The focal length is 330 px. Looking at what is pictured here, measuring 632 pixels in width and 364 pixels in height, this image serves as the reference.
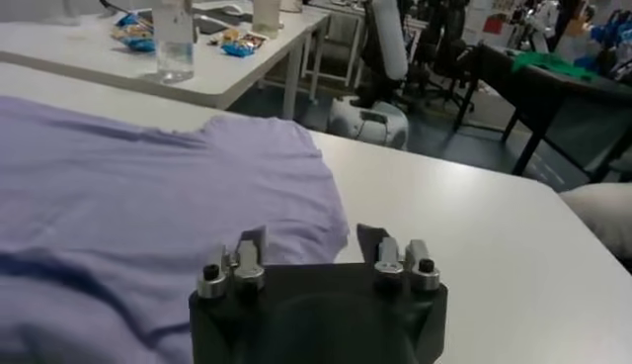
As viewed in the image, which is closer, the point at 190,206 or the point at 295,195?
the point at 190,206

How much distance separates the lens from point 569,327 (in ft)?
0.985

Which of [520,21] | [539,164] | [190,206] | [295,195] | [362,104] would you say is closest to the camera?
[190,206]

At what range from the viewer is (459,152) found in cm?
267.5

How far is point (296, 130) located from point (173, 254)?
31.3 cm

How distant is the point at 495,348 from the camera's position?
269 millimetres

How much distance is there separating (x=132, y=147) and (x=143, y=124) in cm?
6.9

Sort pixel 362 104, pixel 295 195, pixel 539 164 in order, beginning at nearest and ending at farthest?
1. pixel 295 195
2. pixel 362 104
3. pixel 539 164

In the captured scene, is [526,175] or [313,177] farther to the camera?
[526,175]

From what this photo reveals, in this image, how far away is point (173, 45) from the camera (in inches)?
24.04

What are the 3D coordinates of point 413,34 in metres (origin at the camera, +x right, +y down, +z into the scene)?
(0.985, -1.588, 3.423)

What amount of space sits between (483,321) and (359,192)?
0.201 meters

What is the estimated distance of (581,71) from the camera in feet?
6.736

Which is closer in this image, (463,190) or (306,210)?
(306,210)

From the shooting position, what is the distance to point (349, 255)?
1.081 ft

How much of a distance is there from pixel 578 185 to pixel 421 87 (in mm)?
1801

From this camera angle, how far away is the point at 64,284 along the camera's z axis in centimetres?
24.4

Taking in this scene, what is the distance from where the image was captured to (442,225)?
399 mm

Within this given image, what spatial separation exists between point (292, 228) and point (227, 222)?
2.63 inches

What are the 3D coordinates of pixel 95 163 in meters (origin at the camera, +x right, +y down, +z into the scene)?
(-0.260, -0.025, 0.377)

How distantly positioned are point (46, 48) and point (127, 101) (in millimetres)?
327

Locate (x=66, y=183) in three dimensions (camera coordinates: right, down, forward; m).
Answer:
(-0.263, -0.002, 0.338)

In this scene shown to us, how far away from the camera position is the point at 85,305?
0.233 meters
